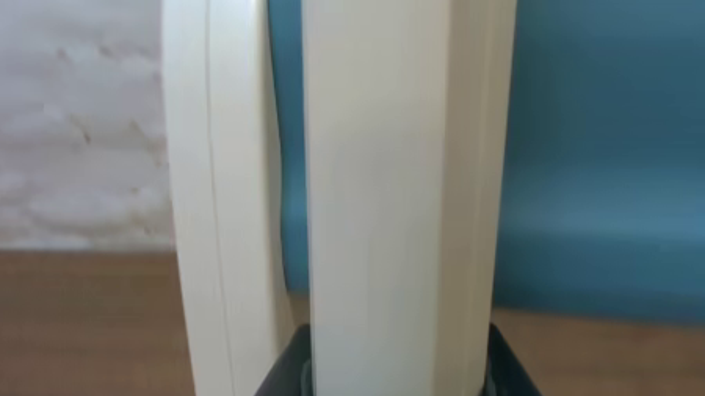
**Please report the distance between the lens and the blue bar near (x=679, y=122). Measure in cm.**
Looks like 7.7 centimeters.

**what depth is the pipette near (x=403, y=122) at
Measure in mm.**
Its depth is about 59 millimeters.

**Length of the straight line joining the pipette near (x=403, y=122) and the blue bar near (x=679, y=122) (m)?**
About 0.049 meters, straight-line.

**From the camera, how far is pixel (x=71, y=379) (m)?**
Roughly 0.369 meters.

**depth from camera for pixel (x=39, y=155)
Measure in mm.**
About 457 millimeters.

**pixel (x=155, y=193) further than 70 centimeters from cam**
no

